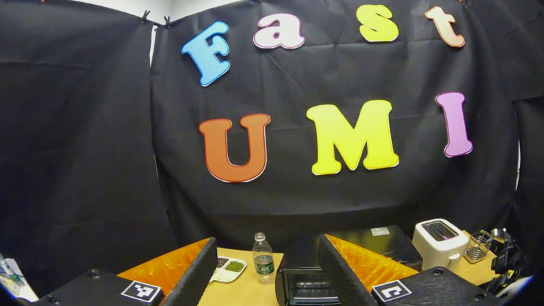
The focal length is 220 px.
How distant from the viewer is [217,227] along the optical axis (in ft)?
2.729

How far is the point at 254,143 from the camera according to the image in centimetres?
79.9

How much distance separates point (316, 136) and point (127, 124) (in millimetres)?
742

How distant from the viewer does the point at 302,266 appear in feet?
1.299

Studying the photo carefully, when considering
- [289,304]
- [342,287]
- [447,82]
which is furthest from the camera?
[447,82]

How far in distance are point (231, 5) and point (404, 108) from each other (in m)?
0.949

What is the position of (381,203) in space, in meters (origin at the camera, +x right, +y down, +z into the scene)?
(0.386, 0.207, 0.686)

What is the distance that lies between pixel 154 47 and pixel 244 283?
47.19 inches

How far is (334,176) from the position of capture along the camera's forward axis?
729mm

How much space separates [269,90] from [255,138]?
0.708 feet

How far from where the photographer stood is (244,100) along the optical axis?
823 mm

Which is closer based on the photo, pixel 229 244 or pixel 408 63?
pixel 408 63

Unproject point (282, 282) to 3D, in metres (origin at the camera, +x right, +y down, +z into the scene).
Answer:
(0.023, 0.312, 0.386)

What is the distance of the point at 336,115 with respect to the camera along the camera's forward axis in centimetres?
74.0

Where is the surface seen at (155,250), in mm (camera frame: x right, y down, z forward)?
(-502, 486, 764)

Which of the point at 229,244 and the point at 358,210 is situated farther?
the point at 229,244

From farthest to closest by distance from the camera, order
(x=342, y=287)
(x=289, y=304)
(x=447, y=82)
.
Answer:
(x=447, y=82) > (x=289, y=304) > (x=342, y=287)

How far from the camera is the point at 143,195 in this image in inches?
30.20

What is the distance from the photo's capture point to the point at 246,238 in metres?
0.810

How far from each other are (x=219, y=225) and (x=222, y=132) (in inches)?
16.80

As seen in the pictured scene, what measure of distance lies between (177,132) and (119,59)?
0.465 meters

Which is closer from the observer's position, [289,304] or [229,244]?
[289,304]

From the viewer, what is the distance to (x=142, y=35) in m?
0.767
